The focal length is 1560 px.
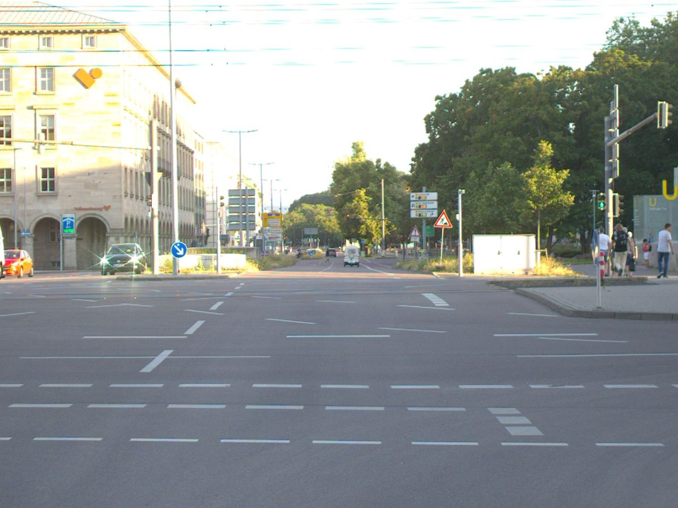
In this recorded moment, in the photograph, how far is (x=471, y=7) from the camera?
116 feet

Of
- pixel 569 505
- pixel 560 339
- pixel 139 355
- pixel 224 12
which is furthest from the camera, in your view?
pixel 224 12

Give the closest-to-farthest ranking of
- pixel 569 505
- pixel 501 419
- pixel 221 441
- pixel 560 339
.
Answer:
pixel 569 505
pixel 221 441
pixel 501 419
pixel 560 339

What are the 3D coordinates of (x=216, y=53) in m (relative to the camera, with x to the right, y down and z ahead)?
(-2.77, -4.48, 35.10)

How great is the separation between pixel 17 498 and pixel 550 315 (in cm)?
1850

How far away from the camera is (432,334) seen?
23275 millimetres

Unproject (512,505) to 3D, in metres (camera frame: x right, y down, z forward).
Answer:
(1.05, 1.51, 9.44)

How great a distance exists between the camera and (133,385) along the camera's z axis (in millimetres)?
16289

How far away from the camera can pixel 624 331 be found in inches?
930

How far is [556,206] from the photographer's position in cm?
7216

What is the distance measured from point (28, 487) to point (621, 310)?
58.6 feet

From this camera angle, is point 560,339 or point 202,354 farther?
point 560,339

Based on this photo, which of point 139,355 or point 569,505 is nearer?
point 569,505

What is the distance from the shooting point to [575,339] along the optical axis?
22079 mm

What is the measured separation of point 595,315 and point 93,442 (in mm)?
14912

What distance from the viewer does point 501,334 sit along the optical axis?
23321 millimetres

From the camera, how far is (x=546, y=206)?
71.8 meters

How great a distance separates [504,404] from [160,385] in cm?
377

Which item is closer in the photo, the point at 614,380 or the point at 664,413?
the point at 664,413

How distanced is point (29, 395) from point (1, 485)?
18.1 ft

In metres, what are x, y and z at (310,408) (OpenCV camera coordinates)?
(-0.26, 1.41, 14.31)

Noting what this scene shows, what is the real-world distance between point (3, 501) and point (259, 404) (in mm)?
5447

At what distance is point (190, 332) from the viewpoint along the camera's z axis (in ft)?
80.3
